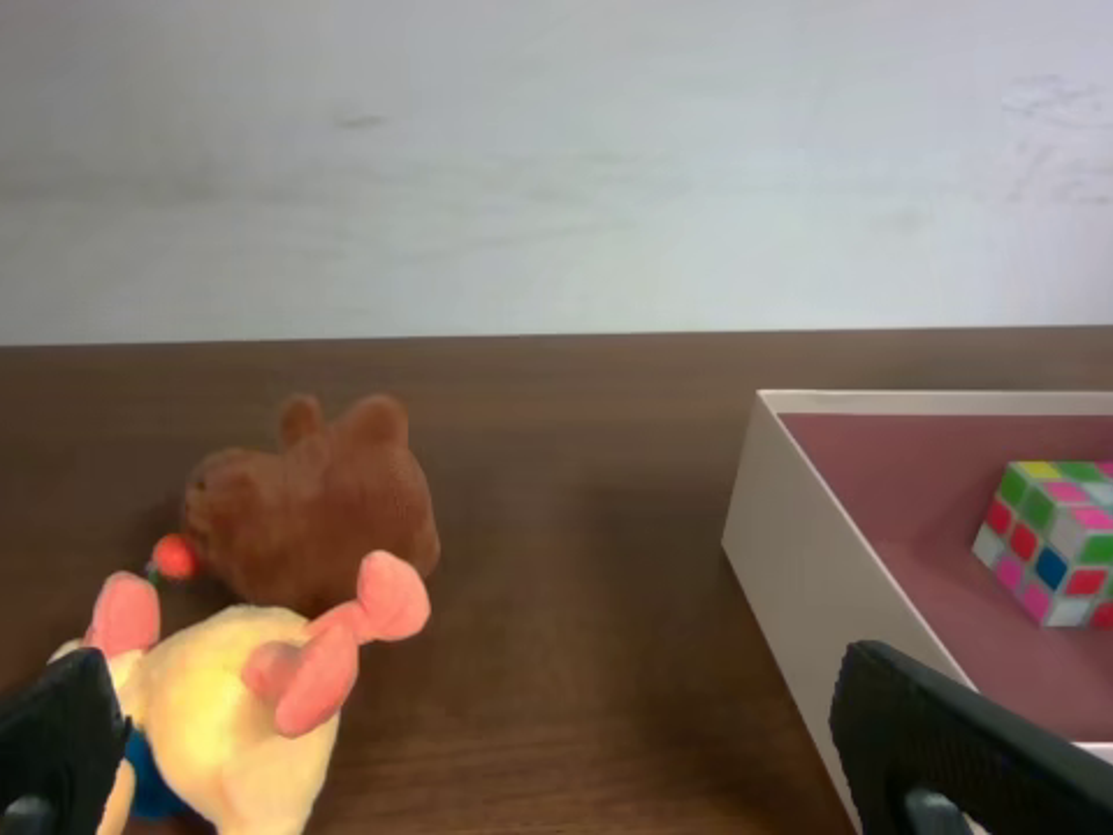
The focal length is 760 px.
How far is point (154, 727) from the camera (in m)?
0.24
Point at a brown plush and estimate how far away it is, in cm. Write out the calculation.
Position in the image: (321, 502)
Opposite edges: (193, 549), (417, 465)
Span in pixels = √((417 − 193)² + (549 − 465)²) = 239 px
Actual span ≈ 10.9 cm
Depth = focal length × actual span ÷ span in pixels = 760 × 10.9 ÷ 239 = 34.7 cm
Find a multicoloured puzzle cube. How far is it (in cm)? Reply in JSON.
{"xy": [1093, 546], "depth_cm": 32.0}
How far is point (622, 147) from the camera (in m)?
0.57
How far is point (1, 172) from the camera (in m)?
0.53
